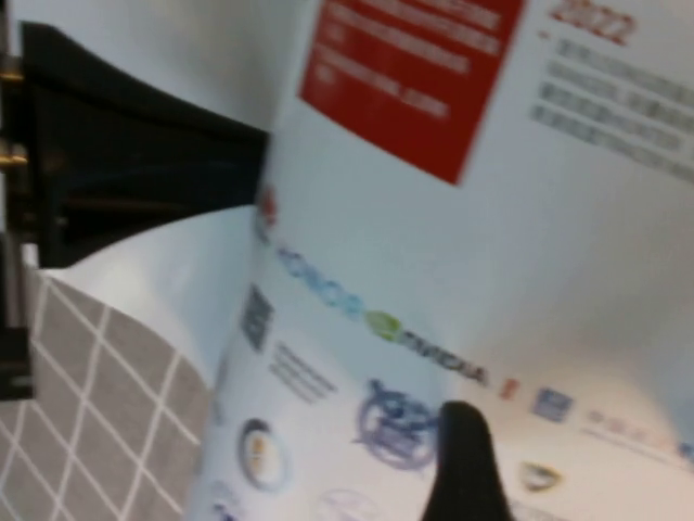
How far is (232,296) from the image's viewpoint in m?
0.241

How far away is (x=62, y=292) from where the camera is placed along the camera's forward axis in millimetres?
324

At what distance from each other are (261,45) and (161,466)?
19.4 cm

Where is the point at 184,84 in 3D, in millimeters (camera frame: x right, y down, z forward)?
(-56, -67, 234)

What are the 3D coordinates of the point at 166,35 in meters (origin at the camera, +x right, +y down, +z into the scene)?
(-0.063, -0.085, 0.234)

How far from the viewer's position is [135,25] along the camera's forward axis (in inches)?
9.57

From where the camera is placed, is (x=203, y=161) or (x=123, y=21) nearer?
(x=203, y=161)

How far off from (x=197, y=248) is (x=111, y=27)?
0.090m

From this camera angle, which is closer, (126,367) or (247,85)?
(247,85)

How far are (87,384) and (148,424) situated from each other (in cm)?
4.7

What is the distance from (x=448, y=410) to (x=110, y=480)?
27.0cm

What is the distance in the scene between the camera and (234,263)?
0.779 feet

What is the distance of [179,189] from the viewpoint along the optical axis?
19.3 centimetres

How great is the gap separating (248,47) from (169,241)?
85 mm

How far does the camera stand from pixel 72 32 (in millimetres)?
266

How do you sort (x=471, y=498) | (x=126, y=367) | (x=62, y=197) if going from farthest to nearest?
(x=126, y=367), (x=62, y=197), (x=471, y=498)

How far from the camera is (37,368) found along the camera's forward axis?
1.166 ft

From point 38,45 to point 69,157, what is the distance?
3.4cm

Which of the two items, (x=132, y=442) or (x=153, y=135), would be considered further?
(x=132, y=442)

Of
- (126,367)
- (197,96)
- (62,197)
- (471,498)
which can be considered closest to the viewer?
(471,498)

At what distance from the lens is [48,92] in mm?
170

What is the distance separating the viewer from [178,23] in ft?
0.752

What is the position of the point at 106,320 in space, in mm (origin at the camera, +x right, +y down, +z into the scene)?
(-110, 21, 305)
